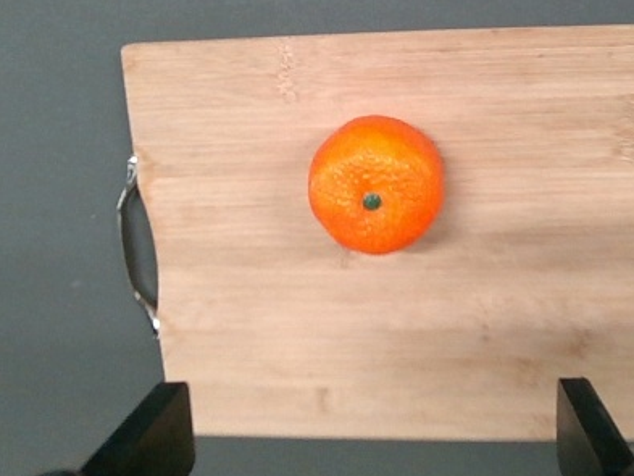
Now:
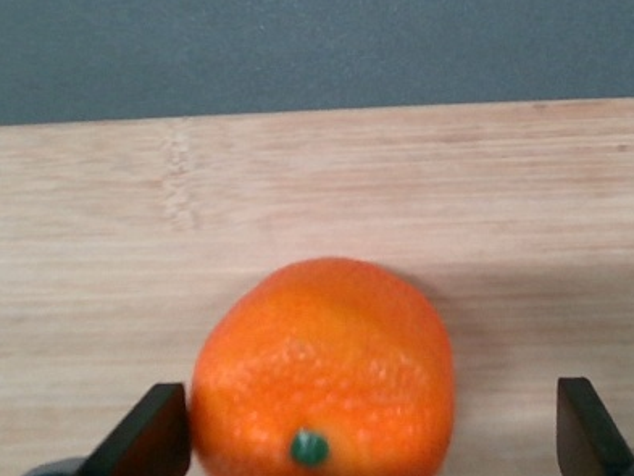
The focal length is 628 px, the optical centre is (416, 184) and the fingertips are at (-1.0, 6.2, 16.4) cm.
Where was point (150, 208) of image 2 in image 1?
[270, 89]
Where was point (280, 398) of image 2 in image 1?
[357, 177]
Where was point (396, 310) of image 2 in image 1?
[414, 140]
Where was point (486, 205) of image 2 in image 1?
[463, 88]
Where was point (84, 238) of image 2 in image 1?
[232, 107]
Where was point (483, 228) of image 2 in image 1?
[461, 101]
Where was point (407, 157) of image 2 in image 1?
[418, 60]
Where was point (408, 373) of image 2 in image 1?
[420, 166]
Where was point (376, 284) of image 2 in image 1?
[402, 128]
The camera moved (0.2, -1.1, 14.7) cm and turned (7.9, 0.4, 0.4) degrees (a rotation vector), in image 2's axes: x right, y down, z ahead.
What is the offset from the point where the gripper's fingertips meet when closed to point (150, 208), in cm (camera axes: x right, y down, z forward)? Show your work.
In image 1: (270, 89)
Lens distortion: small
With the camera's turn undone = (270, 89) rotated by (-7.9, -0.4, -0.4) degrees = (267, 177)
Parallax in x = 267 - 150 = 117 px
Pixels from centre = 267 - 416 = -149 px
Depth = (focal length * move right - pixels from centre * move ahead) / parallax = (628 * 0.2 - (-149) * 14.7) / 117 = (125.6 - (-2190.3)) / 117 = 2315.9 / 117 = 19.8 cm
Right of the camera = (x - centre x) * depth / focal length = (150 - 416) * 19.8 / 628 = -8.4 cm
Down from the camera = (y - centre y) * depth / focal length = (208 - 184) * 19.8 / 628 = 0.8 cm
Offset = (right, down, depth) - fingertips = (-8.4, 0.8, 19.8) - (-1.0, 6.2, 16.4) = (-7.4, -5.4, 3.4) cm
Between the fingers? no
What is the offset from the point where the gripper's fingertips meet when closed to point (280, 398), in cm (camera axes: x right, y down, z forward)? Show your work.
In image 1: (357, 177)
Lens distortion: small
With the camera's turn undone = (357, 177) rotated by (-7.9, -0.4, -0.4) degrees = (352, 264)
Parallax in y = 264 - 398 = -134 px
Pixels from centre = 264 - 184 = 80 px
Depth = (focal length * move down - pixels from centre * move ahead) / parallax = (628 * (-1.1) - 80 * 14.7) / (-134) = (-690.8 - 1176) / (-134) = -1866.8 / (-134) = 13.9 cm
Right of the camera = (x - centre x) * depth / focal length = (280 - 416) * 13.9 / 628 = -3.0 cm
Down from the camera = (y - centre y) * depth / focal length = (398 - 184) * 13.9 / 628 = 4.7 cm
Offset = (right, down, depth) - fingertips = (-3.0, 4.7, 13.9) - (-1.0, 6.2, 16.4) = (-2.0, -1.5, -2.5) cm
Between the fingers? maybe
